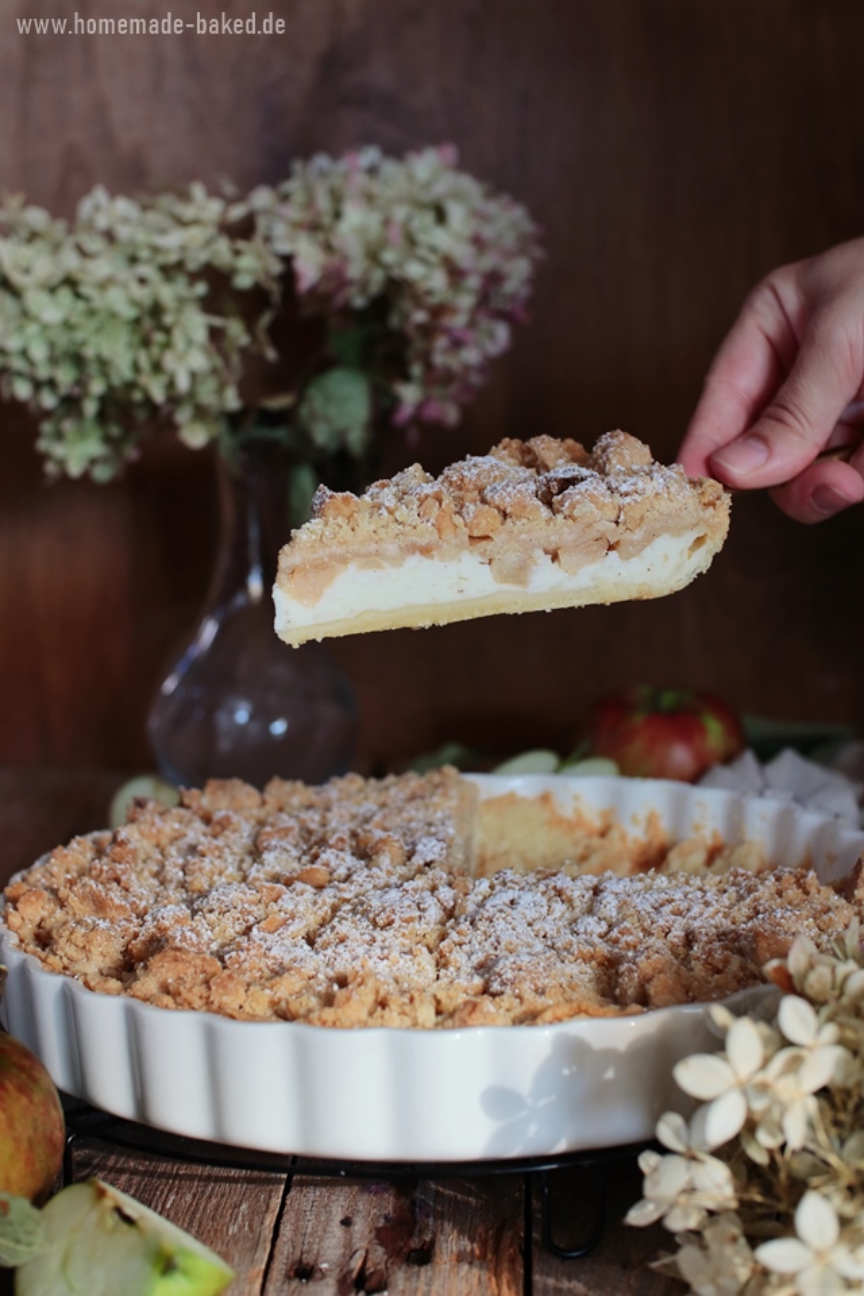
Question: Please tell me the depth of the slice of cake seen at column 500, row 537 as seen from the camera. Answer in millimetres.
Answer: 640 mm

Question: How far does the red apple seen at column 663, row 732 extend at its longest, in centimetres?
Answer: 6.9 cm

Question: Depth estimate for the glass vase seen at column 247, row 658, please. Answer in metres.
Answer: 0.887 m

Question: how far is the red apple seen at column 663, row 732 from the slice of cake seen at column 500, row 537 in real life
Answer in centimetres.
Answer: 25.9 cm

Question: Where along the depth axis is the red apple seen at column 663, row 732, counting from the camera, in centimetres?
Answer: 87.7 cm

